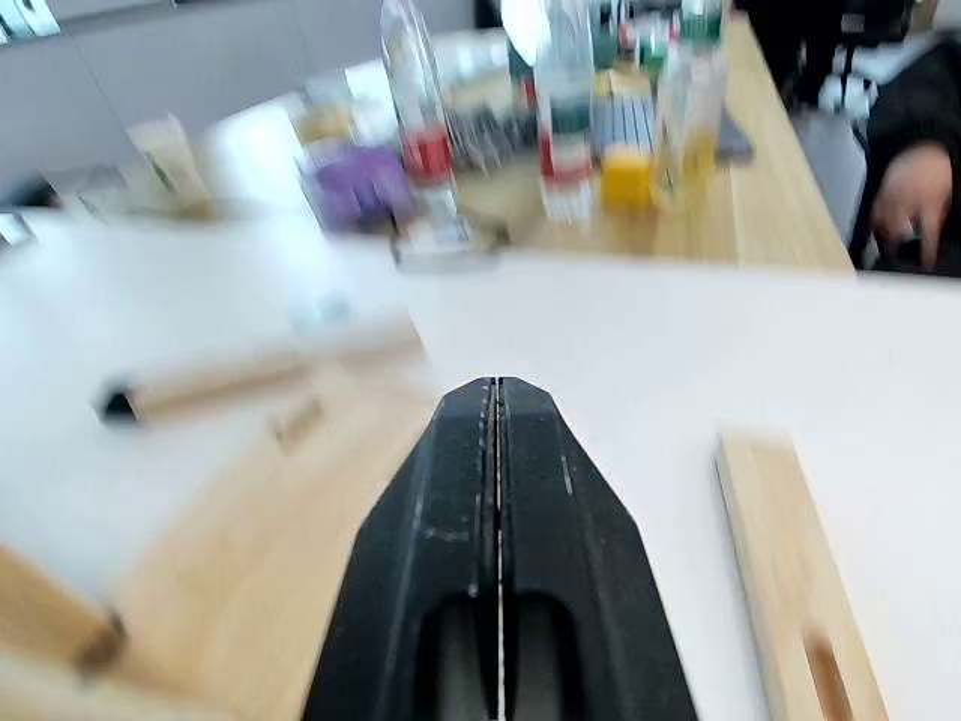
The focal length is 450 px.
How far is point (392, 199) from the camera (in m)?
0.556
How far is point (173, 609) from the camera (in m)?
0.192
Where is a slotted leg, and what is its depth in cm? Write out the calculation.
Position in the image: (781, 558)
Endpoints: (743, 588), (837, 568)
Span in the image = sqrt((837 - 743)**2 + (588 - 568)**2) = 96 px
True span ~ 3.7 cm
Depth = focal length * true span / span in the image = 450 * 3.7 / 96 = 17.3 cm
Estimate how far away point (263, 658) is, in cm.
17.4
